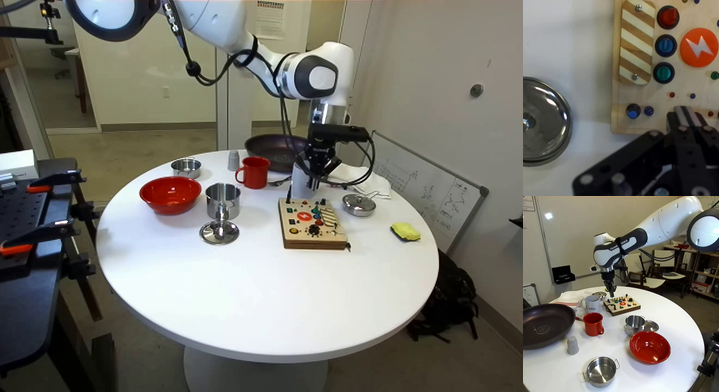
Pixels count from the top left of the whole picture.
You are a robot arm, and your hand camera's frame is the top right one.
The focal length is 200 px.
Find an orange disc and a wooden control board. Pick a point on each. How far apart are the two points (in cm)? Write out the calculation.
Orange disc: pixel (699, 61), depth ≈ 20.8 cm
Wooden control board: pixel (645, 95), depth ≈ 21.5 cm
Offset across the image ≈ 6.7 cm
Depth offset = 21.5 - 20.8 = 0.7 cm
Total distance = sqrt(offset across the image^2 + depth offset^2) = sqrt(6.7^2 + 0.7^2) = 6.7 cm
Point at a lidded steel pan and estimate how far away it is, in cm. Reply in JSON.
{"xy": [525, 120], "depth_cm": 20.9}
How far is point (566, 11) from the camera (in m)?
0.225
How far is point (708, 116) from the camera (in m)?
0.222
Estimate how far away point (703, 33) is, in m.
0.202
